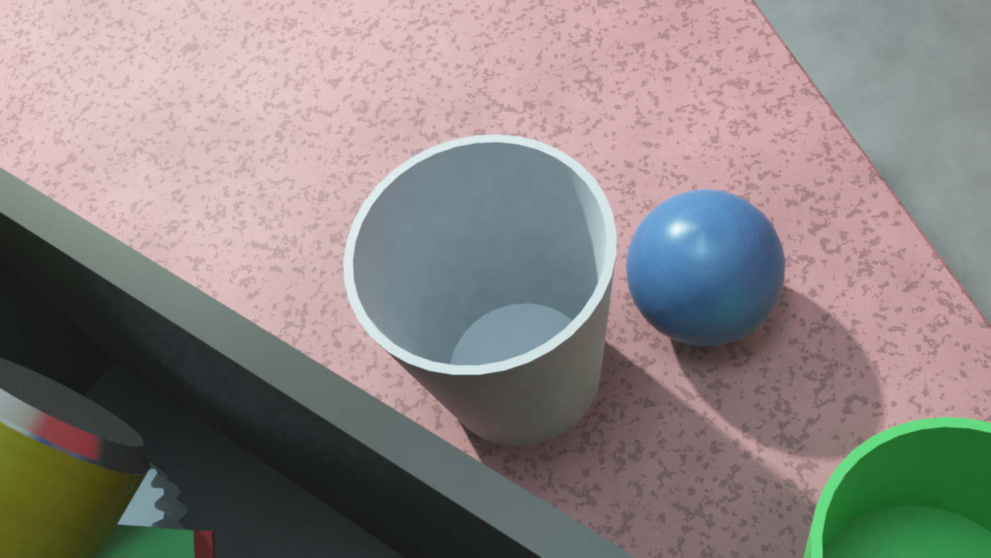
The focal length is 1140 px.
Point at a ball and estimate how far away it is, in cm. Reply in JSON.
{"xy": [705, 268], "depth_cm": 38.6}
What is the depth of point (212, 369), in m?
0.300
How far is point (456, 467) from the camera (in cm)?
24.1
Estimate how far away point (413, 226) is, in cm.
39.3
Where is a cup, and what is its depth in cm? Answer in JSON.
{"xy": [490, 282], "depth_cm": 43.4}
